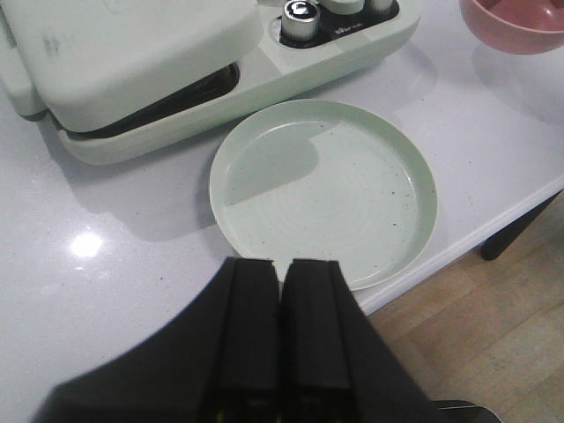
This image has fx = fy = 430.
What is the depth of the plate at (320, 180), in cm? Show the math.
Physical size: about 18.3 cm
Edge pixels: (210, 177), (437, 208)
Size in the image = sqrt((437 - 210)^2 + (208 - 177)^2) = 229 px
Depth = focal length * physical size / size in the image = 430 * 18.3 / 229 = 34.4 cm
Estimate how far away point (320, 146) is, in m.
0.390
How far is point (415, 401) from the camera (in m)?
0.069
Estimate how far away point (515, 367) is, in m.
1.055
